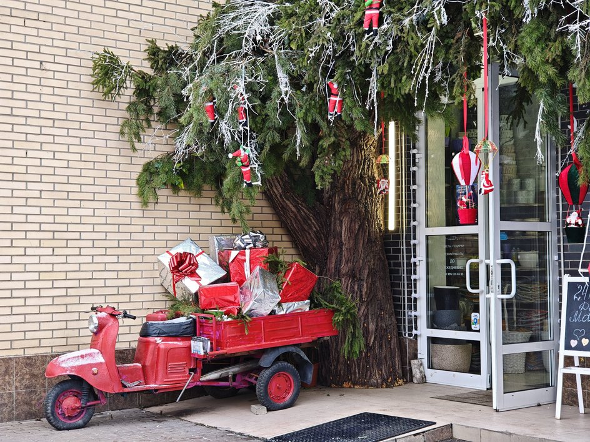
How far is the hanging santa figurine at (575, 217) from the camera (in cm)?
650.0
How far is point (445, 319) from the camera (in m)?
8.188
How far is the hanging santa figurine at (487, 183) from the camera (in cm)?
565.6
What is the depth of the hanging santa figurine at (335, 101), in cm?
638.3
